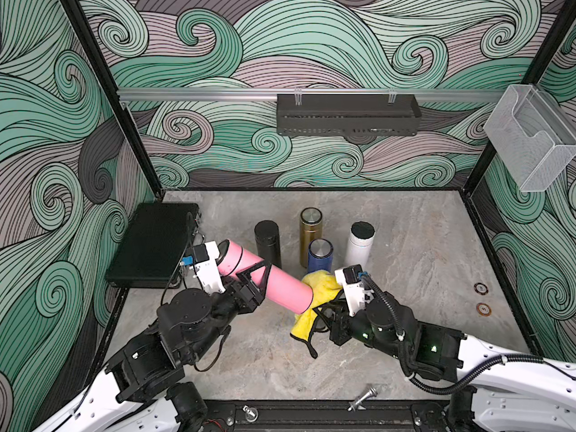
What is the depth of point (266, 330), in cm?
89.7
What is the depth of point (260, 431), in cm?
74.2
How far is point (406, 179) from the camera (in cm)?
125.6
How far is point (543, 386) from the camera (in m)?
0.45
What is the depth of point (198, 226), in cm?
110.1
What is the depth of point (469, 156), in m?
1.18
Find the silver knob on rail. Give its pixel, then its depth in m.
(251, 415), 0.725 m
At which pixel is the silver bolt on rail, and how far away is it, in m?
(358, 403), 0.765 m
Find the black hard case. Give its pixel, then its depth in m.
(144, 226), 1.053 m
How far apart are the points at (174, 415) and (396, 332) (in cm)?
45.4
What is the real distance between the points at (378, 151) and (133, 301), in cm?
93.0
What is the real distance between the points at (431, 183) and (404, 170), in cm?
13.5
